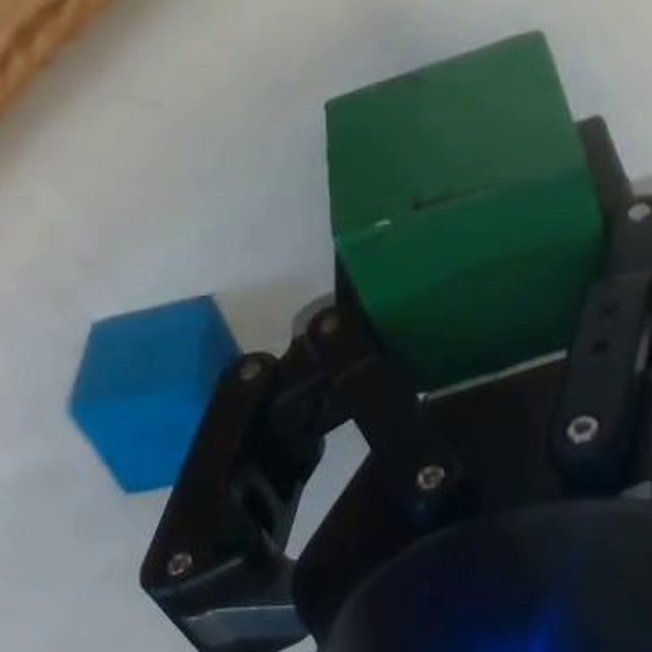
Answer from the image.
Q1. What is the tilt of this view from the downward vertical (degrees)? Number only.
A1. 41

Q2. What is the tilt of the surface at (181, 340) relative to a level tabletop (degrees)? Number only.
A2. 89

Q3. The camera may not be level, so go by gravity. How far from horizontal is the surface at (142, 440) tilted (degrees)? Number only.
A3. 1

